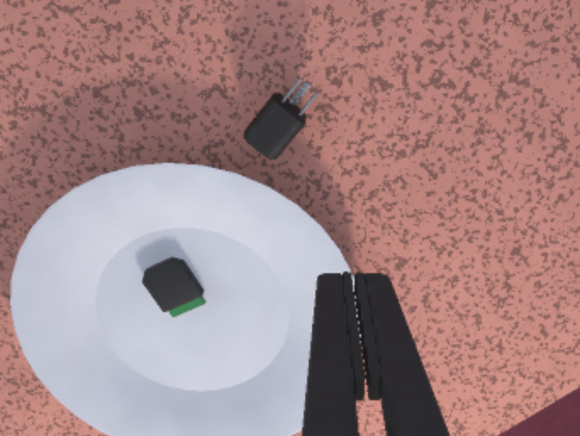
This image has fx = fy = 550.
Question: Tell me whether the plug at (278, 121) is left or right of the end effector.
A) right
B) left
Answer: B)

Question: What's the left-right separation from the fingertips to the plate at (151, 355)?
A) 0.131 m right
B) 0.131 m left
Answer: B)

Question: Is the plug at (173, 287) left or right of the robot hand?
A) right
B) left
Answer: B)

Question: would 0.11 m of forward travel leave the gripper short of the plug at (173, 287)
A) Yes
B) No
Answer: A)

